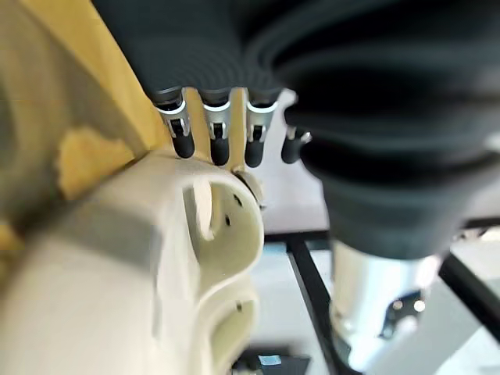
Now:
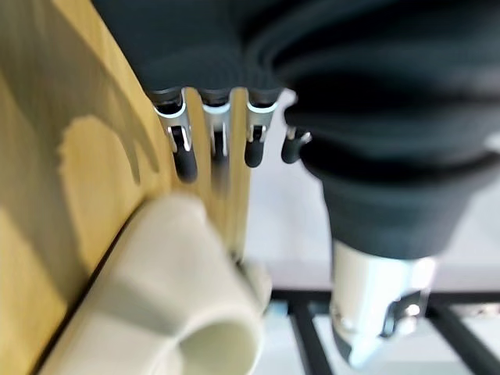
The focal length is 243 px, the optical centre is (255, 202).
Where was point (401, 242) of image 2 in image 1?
on the gripper
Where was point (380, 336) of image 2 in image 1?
on the gripper
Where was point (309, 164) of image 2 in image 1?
on the gripper
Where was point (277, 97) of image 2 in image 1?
on the gripper
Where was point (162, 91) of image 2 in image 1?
on the gripper
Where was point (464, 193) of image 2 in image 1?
on the gripper
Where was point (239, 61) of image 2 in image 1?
on the gripper
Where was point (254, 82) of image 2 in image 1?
on the gripper
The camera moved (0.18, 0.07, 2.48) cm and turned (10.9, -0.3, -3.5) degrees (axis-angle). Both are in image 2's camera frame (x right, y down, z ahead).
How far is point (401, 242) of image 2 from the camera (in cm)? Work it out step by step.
Same point in image 1: it moves with the camera, so can't triangulate
Depth ≈ 6.8 cm
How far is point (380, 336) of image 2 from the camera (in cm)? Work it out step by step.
Same point in image 1: it moves with the camera, so can't triangulate
Depth ≈ 10.8 cm
